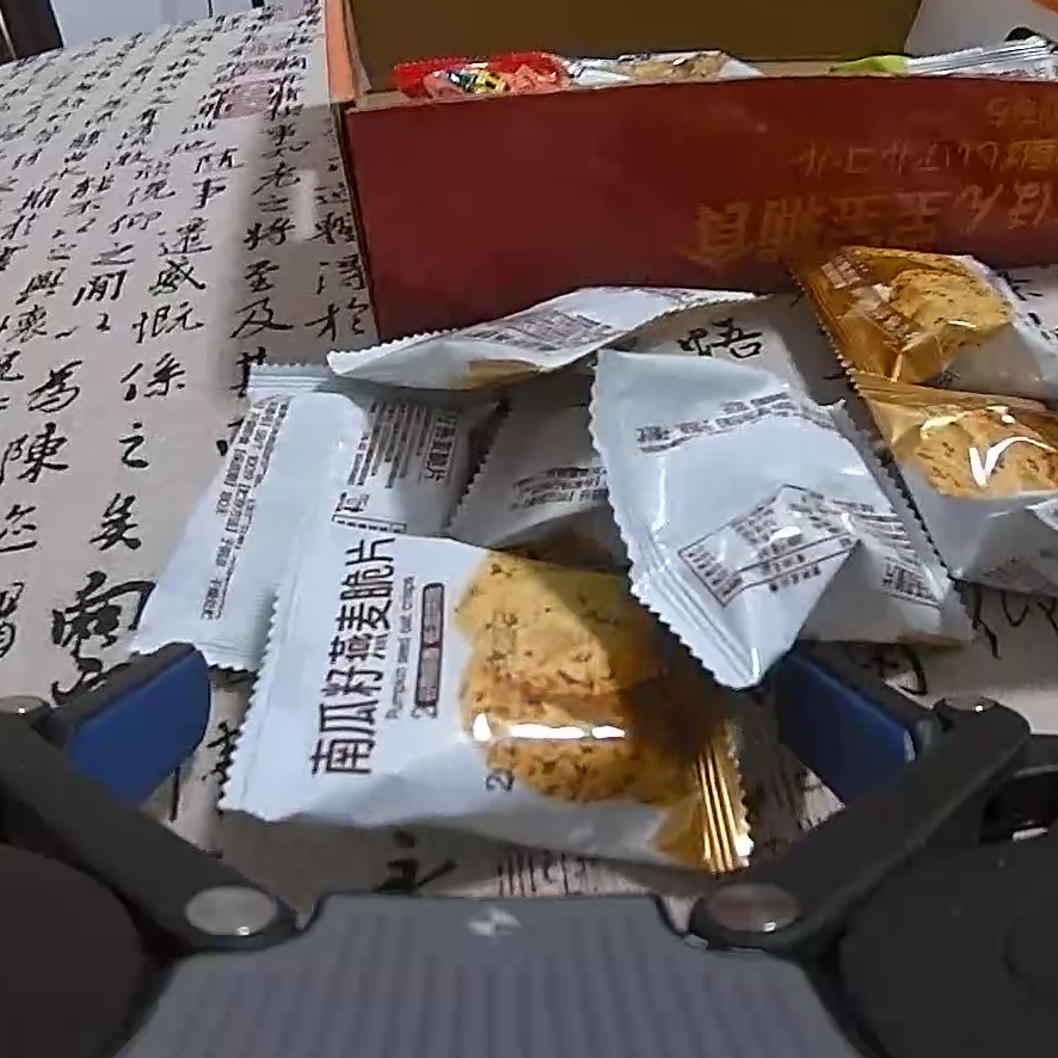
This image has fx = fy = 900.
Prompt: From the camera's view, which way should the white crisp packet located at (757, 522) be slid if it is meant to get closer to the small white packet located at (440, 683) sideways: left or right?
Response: Left

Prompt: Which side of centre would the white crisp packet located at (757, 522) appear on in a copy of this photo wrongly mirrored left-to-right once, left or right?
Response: Left

